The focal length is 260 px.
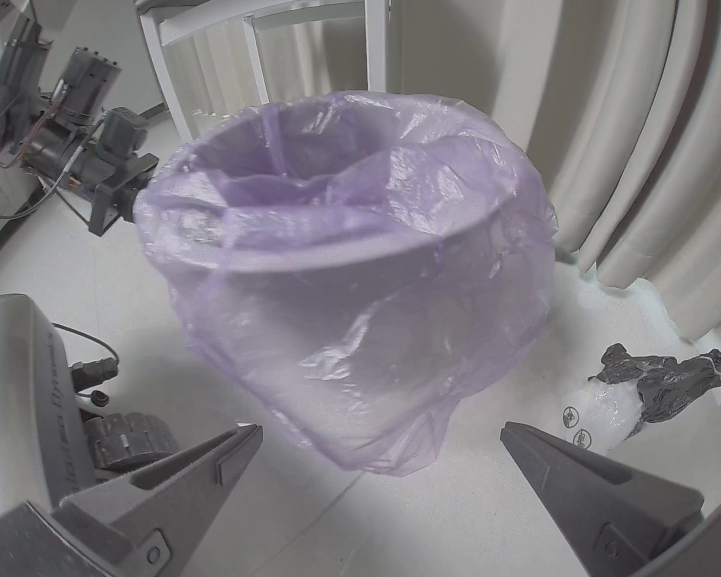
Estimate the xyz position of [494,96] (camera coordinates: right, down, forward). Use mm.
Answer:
(215, -324, 335)

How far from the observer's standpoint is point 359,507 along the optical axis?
0.664 ft

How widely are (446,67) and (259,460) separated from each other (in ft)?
2.036

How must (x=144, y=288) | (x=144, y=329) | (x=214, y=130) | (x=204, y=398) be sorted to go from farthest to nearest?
(x=144, y=288) > (x=144, y=329) > (x=204, y=398) > (x=214, y=130)

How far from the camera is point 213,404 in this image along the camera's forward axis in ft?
0.889

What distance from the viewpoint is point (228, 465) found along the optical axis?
6.5 centimetres

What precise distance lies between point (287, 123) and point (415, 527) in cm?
40.4

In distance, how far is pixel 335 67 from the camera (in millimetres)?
577

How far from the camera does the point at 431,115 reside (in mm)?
186

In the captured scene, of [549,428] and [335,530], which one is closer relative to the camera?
[335,530]

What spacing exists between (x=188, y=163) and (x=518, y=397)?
396mm

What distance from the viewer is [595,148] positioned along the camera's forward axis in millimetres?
231

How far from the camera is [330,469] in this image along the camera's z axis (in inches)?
8.97

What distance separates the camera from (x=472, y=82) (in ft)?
1.148

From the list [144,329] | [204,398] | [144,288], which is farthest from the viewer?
[144,288]

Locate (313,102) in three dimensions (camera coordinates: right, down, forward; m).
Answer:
(-0.046, -0.175, 0.211)

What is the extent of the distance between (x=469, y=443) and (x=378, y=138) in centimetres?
32.6

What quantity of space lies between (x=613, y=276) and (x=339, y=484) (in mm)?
475

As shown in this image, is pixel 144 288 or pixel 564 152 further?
pixel 144 288

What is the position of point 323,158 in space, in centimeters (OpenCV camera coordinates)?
(-3.9, -13.0, 24.3)

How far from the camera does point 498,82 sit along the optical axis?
1.029 ft

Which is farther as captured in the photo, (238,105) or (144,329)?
(238,105)

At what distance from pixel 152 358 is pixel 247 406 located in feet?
0.617
